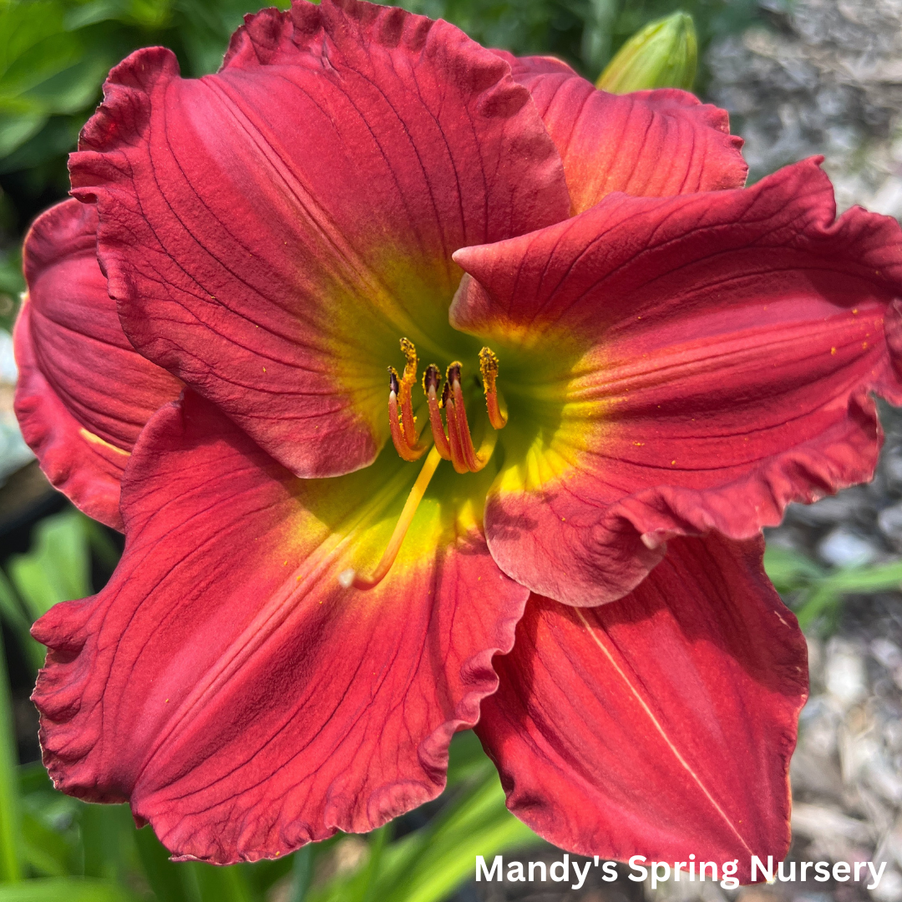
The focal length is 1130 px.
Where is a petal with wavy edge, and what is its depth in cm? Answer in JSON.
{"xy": [271, 645], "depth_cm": 16.9}
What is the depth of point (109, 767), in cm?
16.4
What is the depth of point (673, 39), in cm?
21.7
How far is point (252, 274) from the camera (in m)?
0.170
